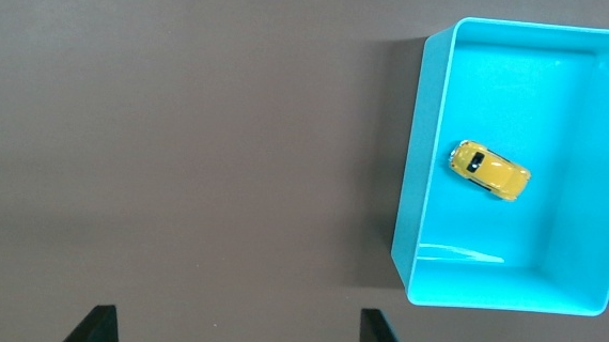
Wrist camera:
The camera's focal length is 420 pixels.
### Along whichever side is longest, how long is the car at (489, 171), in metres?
0.100 m end to end.

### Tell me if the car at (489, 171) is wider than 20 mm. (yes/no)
Yes.

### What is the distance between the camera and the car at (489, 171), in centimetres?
I'd say 51.3 cm.

